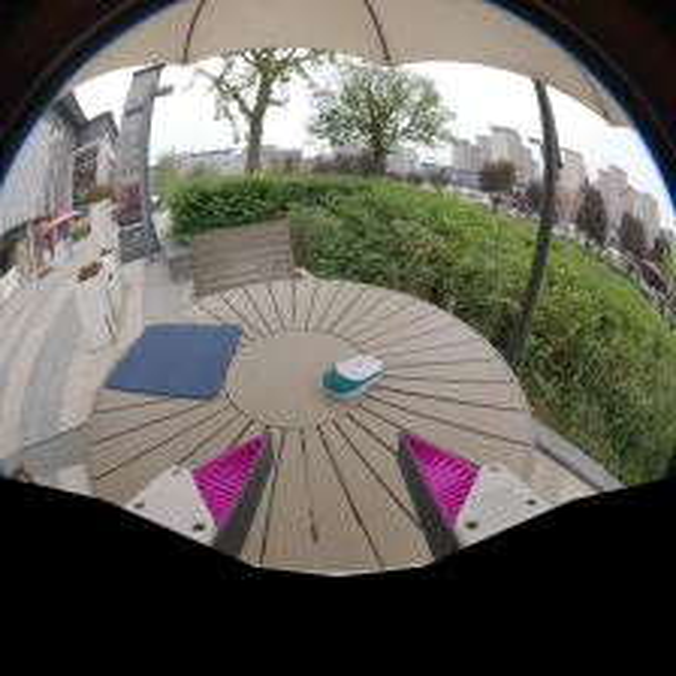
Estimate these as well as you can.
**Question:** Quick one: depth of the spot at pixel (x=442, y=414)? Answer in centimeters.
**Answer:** about 34.6 centimeters

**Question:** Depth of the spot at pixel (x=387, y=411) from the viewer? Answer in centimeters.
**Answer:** about 35.3 centimeters

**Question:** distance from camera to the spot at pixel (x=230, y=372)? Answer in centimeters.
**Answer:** about 40.8 centimeters

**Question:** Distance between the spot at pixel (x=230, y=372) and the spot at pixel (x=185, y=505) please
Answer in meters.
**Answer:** about 0.359 meters

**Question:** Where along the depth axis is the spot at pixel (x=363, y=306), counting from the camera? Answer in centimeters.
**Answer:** about 61.9 centimeters

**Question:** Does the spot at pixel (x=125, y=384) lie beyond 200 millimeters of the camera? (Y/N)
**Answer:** Y

